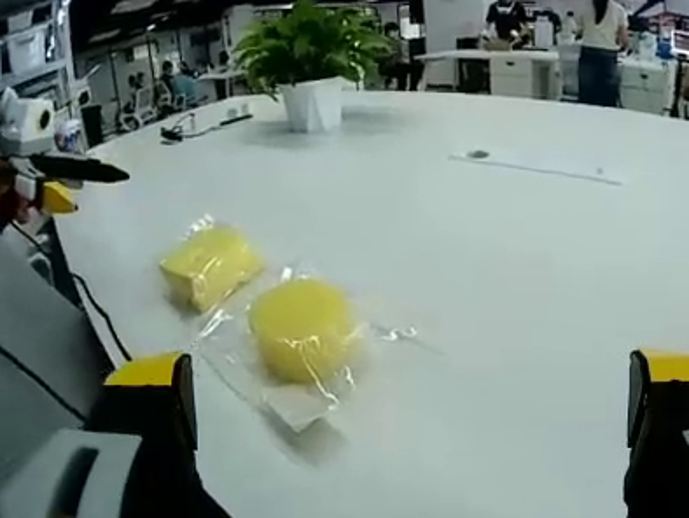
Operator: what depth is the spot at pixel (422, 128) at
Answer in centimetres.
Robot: It's about 76.5 centimetres away.
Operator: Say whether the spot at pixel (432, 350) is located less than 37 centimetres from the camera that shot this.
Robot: Yes.
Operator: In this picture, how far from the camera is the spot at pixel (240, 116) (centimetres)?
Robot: The camera is 121.9 centimetres from the spot at pixel (240, 116).
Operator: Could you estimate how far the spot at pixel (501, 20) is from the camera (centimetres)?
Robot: Roughly 315.9 centimetres from the viewpoint.
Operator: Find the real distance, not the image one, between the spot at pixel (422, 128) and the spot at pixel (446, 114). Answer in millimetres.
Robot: Roughly 150 millimetres in a straight line.
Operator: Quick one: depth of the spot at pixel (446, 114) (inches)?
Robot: The spot at pixel (446, 114) sits about 33.8 inches away.
